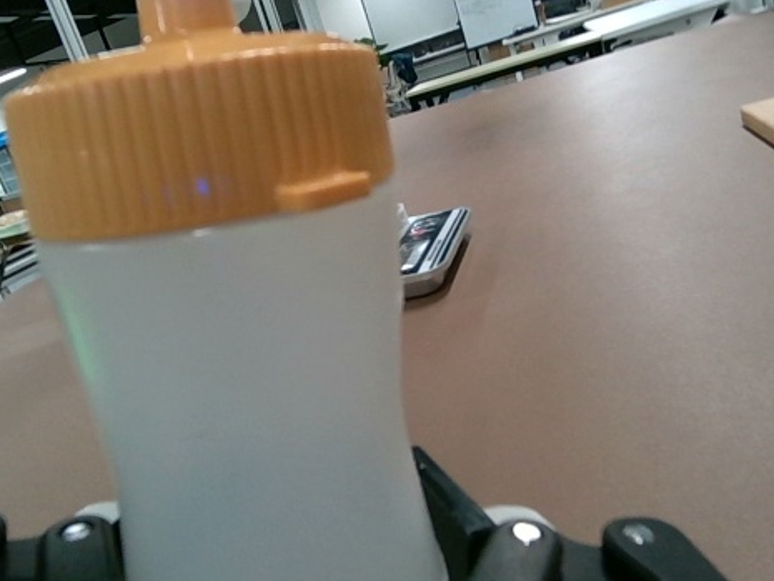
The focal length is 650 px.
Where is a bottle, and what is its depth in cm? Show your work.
Location: (260, 382)
Opposite edges: (41, 260), (394, 216)
Size in the image = √((394 - 41)² + (260 - 216)²) = 356 px
Real size ≈ 4.9 cm
Depth = focal length · real size / size in the image = 650 · 4.9 / 356 = 8.9 cm
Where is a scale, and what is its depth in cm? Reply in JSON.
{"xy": [431, 248], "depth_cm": 45.7}
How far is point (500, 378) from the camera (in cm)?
30.7
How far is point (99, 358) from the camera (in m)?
0.087
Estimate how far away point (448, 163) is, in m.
0.855
